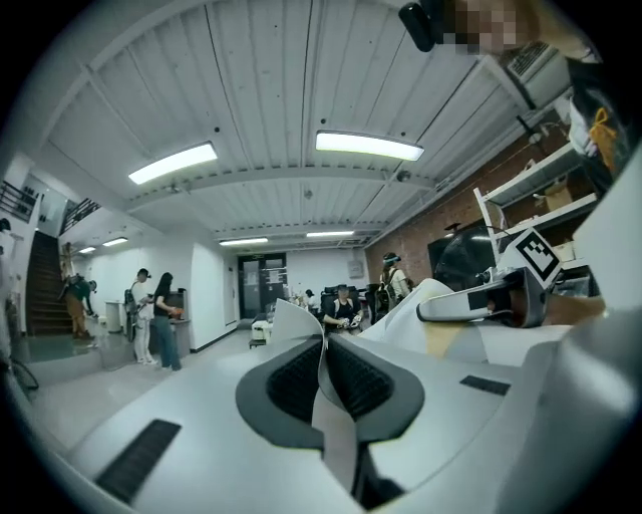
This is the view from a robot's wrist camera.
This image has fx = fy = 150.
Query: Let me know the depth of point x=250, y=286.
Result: 4.60 m.
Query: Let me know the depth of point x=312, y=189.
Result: 2.61 m.
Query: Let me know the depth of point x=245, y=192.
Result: 2.41 m.
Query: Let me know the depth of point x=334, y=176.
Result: 2.11 m.
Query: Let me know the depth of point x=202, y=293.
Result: 2.88 m.
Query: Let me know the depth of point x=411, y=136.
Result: 1.53 m.
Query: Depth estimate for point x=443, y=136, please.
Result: 1.42 m.
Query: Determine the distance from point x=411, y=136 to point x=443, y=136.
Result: 0.50 m.
